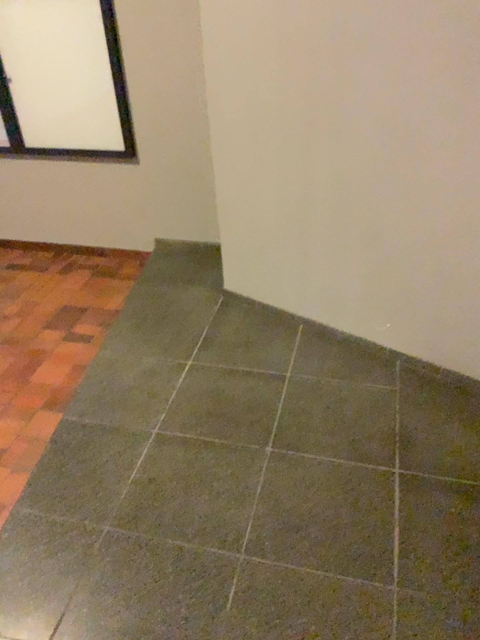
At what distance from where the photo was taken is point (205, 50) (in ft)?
9.20

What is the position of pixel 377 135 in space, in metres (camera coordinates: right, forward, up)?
(0.64, 2.47, 0.82)

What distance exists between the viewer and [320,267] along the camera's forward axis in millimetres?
3061

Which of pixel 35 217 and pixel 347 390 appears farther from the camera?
pixel 35 217

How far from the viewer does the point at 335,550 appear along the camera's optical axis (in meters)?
2.08

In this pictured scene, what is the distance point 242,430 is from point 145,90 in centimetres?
245

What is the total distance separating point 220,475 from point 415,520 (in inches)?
33.2

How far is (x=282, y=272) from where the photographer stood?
10.7 ft

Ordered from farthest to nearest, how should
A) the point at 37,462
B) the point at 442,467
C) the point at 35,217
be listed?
the point at 35,217 → the point at 37,462 → the point at 442,467

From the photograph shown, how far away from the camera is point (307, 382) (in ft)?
9.50

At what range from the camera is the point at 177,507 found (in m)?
2.28

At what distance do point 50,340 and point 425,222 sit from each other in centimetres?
248

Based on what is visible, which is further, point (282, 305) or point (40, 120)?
point (40, 120)

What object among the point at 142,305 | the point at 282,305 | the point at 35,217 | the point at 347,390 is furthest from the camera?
the point at 35,217

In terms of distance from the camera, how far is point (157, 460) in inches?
98.5

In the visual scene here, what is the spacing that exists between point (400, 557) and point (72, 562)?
4.16 feet

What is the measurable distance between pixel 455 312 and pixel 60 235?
3325 millimetres

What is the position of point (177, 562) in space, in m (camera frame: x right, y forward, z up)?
(-0.24, 2.07, -0.97)

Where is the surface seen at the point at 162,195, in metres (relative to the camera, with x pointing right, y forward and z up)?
(-0.59, 4.10, 0.91)

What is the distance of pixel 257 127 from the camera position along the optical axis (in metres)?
2.85

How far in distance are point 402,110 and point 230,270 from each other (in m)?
1.54

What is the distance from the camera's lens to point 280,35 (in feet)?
8.29

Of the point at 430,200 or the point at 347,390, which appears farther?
the point at 347,390
